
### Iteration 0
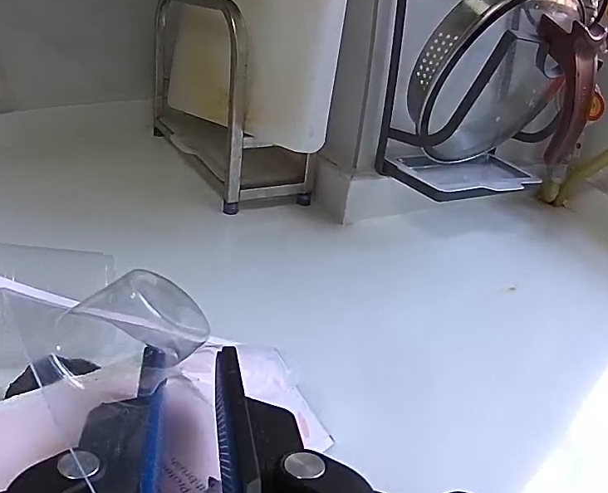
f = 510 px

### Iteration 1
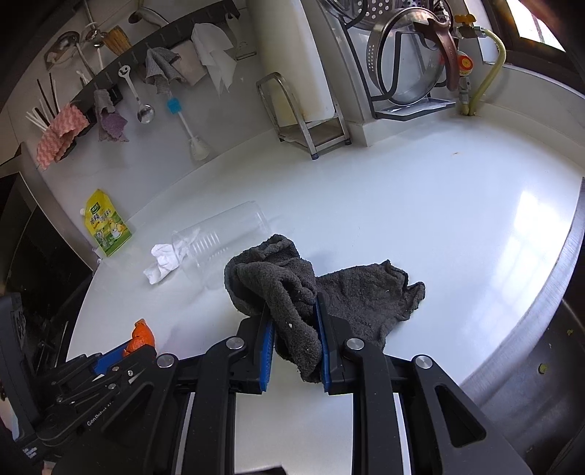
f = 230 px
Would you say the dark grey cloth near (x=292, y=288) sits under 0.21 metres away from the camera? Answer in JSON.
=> {"answer": true}
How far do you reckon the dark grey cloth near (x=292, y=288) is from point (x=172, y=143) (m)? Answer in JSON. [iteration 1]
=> {"answer_m": 0.537}
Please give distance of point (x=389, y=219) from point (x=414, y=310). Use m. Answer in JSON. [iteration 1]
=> {"answer_m": 0.100}
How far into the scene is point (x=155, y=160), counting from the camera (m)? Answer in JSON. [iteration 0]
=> {"answer_m": 0.494}
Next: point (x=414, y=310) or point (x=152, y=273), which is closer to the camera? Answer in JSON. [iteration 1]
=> {"answer": "point (x=414, y=310)"}
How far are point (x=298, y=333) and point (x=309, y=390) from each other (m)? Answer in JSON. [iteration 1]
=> {"answer_m": 0.071}
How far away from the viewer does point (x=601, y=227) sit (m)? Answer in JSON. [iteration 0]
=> {"answer_m": 0.517}
